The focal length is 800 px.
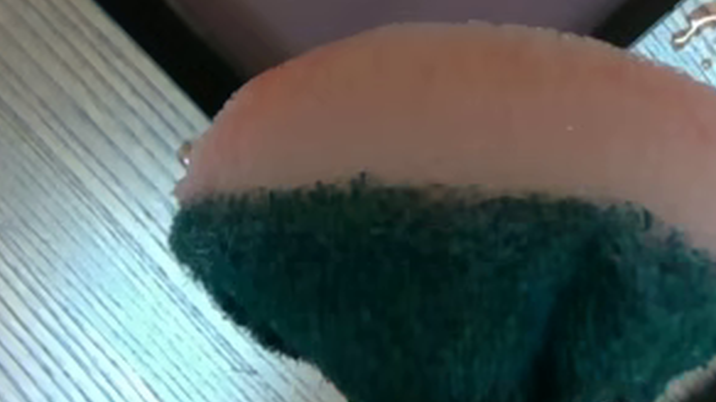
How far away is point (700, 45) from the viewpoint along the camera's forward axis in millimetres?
260

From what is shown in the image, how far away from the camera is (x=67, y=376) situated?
0.336 meters

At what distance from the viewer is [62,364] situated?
0.334m

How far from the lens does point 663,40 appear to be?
0.858 feet

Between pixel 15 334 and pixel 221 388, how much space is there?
83 millimetres

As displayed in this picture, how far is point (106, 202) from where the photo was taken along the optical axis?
31.2 cm

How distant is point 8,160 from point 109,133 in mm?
41

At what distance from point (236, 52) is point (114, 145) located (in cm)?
6.1

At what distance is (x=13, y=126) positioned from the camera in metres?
0.309

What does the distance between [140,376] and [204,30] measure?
14.0 centimetres

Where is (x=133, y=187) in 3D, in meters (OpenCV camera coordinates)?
(-0.082, -0.006, 0.309)

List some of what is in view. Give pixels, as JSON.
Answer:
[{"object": "sponge", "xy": [474, 251]}]

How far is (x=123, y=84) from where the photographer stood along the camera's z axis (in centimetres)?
29.8

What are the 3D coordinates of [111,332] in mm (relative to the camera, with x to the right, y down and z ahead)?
(-94, 50, 327)

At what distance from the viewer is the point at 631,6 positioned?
0.254m
